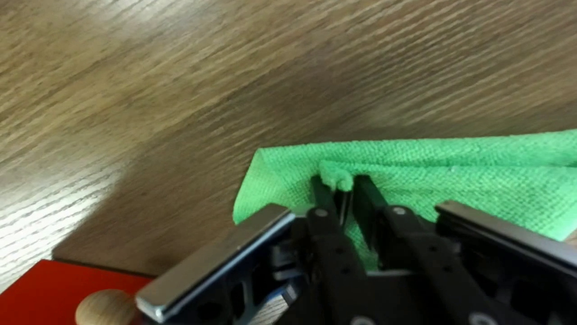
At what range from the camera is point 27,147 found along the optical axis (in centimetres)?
17.1

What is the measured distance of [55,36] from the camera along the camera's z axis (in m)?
0.15

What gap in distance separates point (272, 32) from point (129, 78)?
72mm

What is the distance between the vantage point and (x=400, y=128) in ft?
0.55

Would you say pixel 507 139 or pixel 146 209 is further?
pixel 146 209

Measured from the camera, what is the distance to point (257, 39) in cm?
15.2

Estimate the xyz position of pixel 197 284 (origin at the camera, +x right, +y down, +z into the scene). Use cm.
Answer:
(-2.5, 3.3, 9.0)

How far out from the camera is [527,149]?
6.17 inches

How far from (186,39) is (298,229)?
0.328 ft

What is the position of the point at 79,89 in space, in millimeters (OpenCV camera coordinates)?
(-102, -36, 160)

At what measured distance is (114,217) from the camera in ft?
0.61

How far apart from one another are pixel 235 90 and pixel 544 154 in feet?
0.49

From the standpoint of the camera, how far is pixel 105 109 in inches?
6.44

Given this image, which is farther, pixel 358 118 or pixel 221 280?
pixel 358 118

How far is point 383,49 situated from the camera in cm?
15.3

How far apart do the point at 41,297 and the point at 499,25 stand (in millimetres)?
254

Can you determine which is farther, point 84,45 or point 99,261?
point 99,261

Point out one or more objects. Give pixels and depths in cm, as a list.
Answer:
- cloth (336, 175): 15.5 cm
- fabric (473, 194): 15.9 cm
